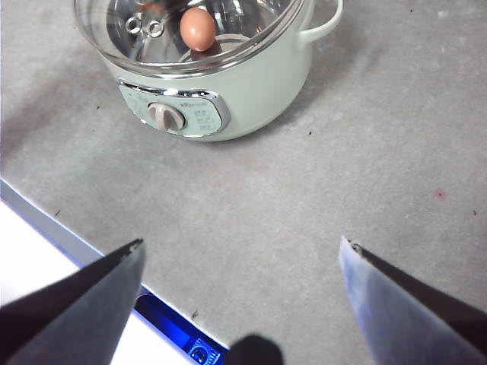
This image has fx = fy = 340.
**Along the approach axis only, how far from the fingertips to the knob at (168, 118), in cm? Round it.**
24 cm

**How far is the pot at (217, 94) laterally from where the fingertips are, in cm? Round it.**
3 cm left

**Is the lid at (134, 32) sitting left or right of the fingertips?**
left

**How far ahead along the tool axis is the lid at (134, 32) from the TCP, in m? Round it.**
0.32 m

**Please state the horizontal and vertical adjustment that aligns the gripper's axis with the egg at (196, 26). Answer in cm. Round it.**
6 cm left, then 10 cm up

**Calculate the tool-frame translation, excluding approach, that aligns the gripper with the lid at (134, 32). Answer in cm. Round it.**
13 cm left, then 9 cm up

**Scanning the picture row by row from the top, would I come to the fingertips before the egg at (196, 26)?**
no

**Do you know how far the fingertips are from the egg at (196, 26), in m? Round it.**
0.34 m

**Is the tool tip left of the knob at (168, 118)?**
no

